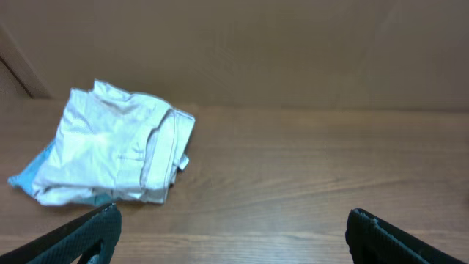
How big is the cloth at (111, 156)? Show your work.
Real size: about 26.0 cm
Edges: (85, 202), (147, 95)
Size in pixels = sqrt((147 - 85)^2 + (202 - 95)^2) = 124 px
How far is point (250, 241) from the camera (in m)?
0.43
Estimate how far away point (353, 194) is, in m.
0.52
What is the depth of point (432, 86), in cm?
67.6
